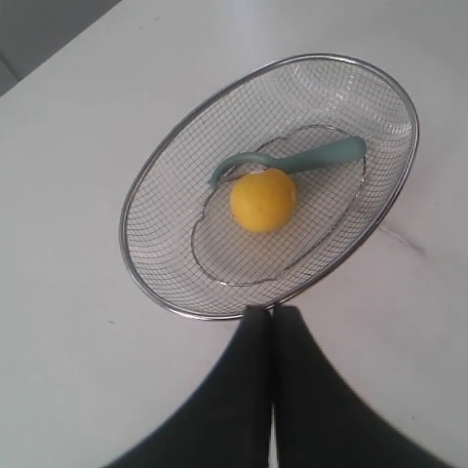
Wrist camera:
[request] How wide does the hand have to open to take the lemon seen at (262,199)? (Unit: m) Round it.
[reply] Edge to edge, the lemon seen at (262,199) spans 0.06 m.
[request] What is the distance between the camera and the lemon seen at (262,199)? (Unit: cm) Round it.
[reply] The estimated depth of the lemon seen at (262,199) from the camera is 42 cm.
